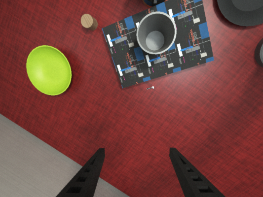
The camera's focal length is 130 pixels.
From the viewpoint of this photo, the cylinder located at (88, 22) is 33.5 centimeters away.
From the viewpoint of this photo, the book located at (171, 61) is 32.9 centimeters away.
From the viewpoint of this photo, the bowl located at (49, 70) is 41.8 centimeters away.
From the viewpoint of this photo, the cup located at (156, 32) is 31.3 centimeters away.
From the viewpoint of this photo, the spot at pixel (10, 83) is 45.7 centimeters away.
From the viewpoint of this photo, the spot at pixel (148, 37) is 31.8 centimeters away.
